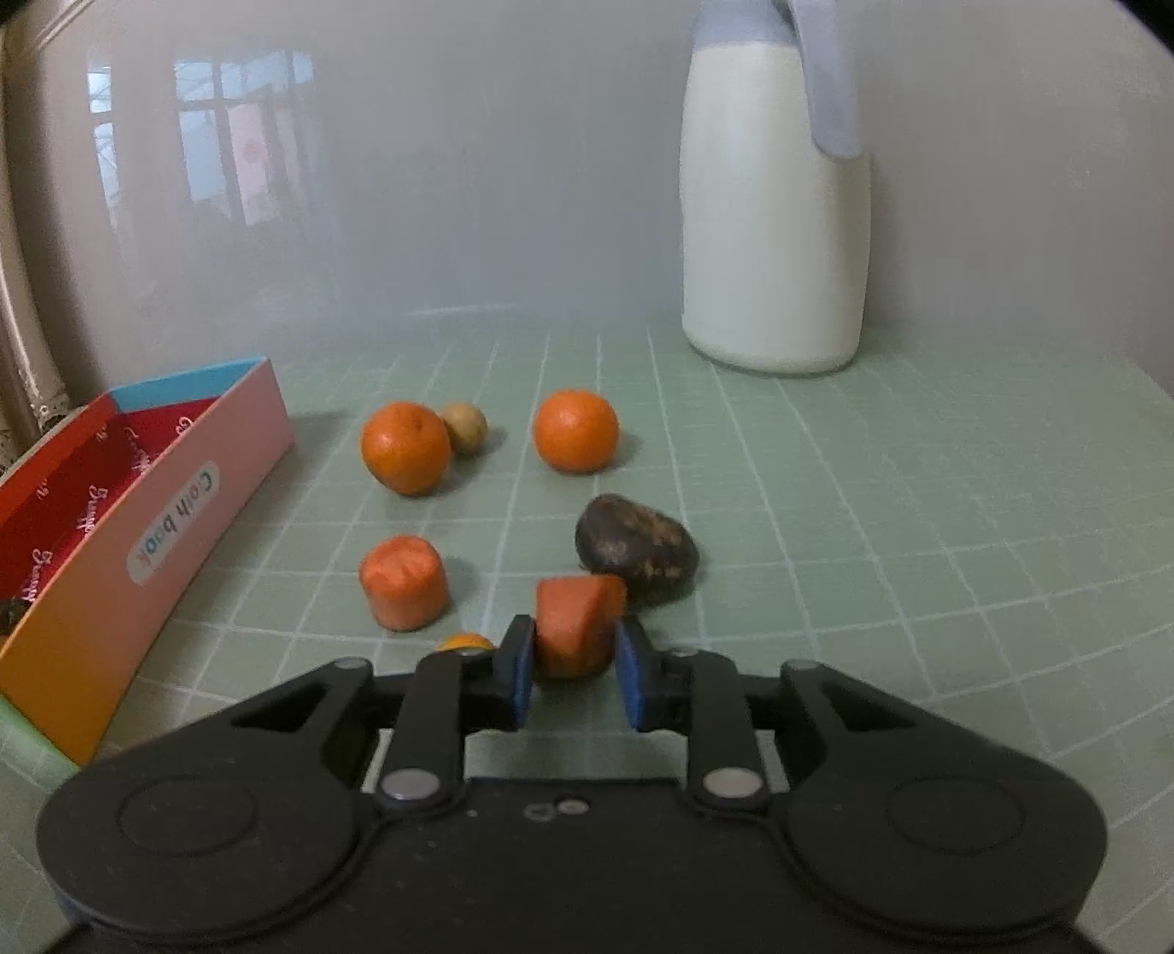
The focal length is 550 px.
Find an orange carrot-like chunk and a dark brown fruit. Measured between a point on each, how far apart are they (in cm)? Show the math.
Orange carrot-like chunk: pixel (574, 621), depth ≈ 13.5 cm
Dark brown fruit: pixel (637, 550), depth ≈ 17.1 cm
Difference in the image plane ≈ 2.4 cm
Depth difference = 17.1 - 13.5 = 3.6 cm
Straight-line distance = √(difference in the image plane² + depth difference²) = √(2.4² + 3.6²) = 4.3 cm
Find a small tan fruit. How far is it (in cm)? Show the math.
Position in the image: (465, 428)
Opposite edges: (456, 403), (478, 453)
Span in the image = √((478 - 456)² + (453 - 403)²) = 55 px
True span ≈ 2.7 cm
Depth = focal length × true span / span in the image = 550 × 2.7 / 55 = 27.0 cm
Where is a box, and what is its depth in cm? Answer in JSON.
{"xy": [184, 505], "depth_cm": 20.0}
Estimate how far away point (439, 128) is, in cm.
35.1
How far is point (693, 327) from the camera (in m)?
0.34
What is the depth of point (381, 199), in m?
0.39
